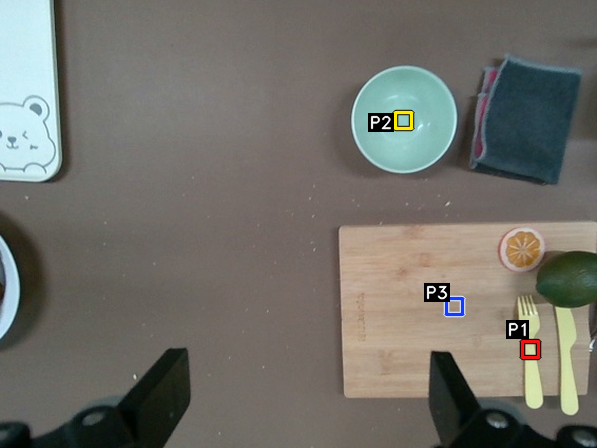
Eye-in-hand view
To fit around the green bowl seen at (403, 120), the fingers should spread 4.7 inches.
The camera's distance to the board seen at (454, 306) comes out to 21.0 inches.
